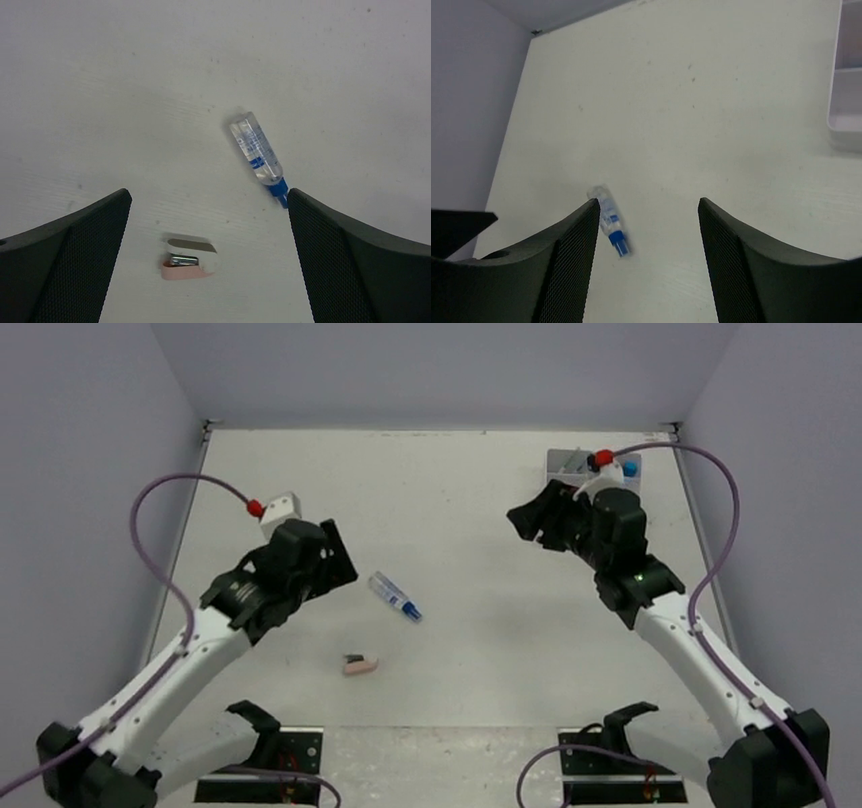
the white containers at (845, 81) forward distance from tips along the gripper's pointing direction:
12.5 centimetres.
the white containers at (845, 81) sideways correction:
Right by 17.3 centimetres.
